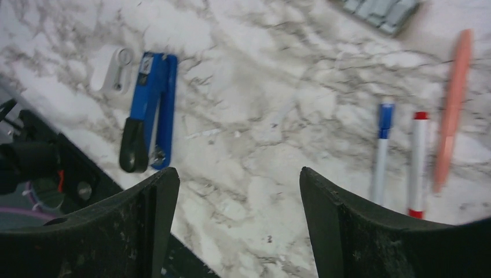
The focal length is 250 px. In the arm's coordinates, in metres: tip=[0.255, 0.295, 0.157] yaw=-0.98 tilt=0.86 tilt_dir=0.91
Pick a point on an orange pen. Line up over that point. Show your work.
Orange pen: pixel (455, 94)
Spot straight below the gripper: (287, 148)
Error right in the image ≈ 0.150 m
Error up in the image ≈ 0.051 m
Image right, in the arm's axes = (cos(yaw), sin(yaw)) = (cos(-0.98), sin(-0.98)) = (0.557, -0.830)
Image up, in the arm's axes = (-sin(yaw), cos(yaw)) = (0.830, 0.557)
Move = error right × image right + error up × image up = 0.150 × (0.557, -0.830) + 0.051 × (0.830, 0.557) = (0.126, -0.096) m
New position = tip + move = (0.255, 0.295) + (0.126, -0.096) = (0.381, 0.199) m
Distance to move = √(0.126² + (-0.096)²) = 0.158 m
Lined up already (within 0.02 m)? 0.158 ≥ 0.02, so no
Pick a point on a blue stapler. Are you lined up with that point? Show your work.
Blue stapler: pixel (145, 150)
Spot straight below the gripper: (287, 148)
Error right in the image ≈ -0.159 m
Error up in the image ≈ -0.003 m
Image right, in the arm's axes = (cos(yaw), sin(yaw)) = (cos(-0.98), sin(-0.98)) = (0.557, -0.830)
Image up, in the arm's axes = (-sin(yaw), cos(yaw)) = (0.830, 0.557)
Move = error right × image right + error up × image up = -0.159 × (0.557, -0.830) + (-0.003) × (0.830, 0.557) = (-0.091, 0.130) m
New position = tip + move = (0.255, 0.295) + (-0.091, 0.130) = (0.164, 0.425) m
Distance to move = √((-0.091)² + 0.130²) = 0.159 m
Lined up (within 0.02 m)? 0.159 ≥ 0.02, so no
